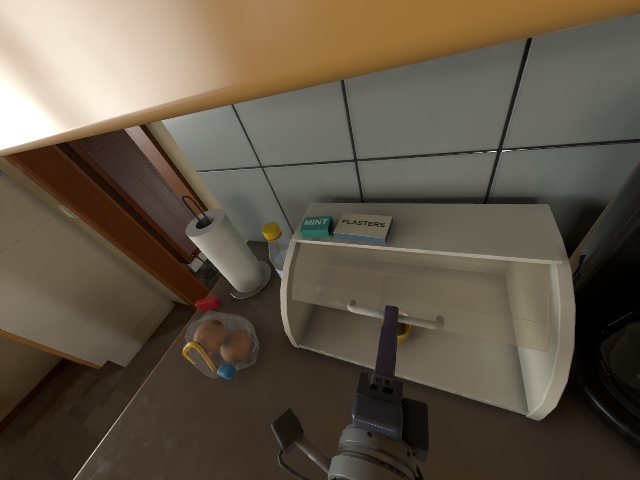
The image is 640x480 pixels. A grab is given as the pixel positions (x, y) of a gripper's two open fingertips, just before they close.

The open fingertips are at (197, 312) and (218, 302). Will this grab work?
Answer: No

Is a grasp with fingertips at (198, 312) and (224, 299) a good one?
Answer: Yes

